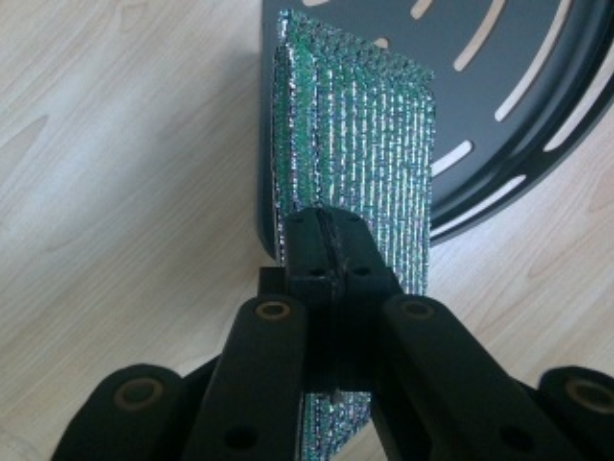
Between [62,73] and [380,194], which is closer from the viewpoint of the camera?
[380,194]

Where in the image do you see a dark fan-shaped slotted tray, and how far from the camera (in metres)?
[538,87], 0.265 metres

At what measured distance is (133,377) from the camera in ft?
0.20

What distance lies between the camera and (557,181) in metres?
0.27

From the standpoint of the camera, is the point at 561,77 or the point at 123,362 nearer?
the point at 123,362

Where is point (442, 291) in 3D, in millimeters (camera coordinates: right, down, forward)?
(85, 38, 268)

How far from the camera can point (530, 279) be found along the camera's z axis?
0.28 metres

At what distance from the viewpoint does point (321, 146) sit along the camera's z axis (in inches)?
5.36

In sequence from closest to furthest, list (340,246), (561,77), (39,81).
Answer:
1. (340,246)
2. (39,81)
3. (561,77)

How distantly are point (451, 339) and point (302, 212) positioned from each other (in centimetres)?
6.8

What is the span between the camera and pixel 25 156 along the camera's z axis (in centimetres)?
22.4

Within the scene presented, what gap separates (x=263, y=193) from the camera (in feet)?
0.80

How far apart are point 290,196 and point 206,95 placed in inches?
5.31

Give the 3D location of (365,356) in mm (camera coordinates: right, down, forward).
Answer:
(12, 25, 85)

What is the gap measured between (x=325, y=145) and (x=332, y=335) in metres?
0.07

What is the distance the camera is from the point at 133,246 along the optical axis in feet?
0.78

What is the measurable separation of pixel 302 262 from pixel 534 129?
0.24 meters

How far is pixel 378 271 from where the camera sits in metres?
0.09
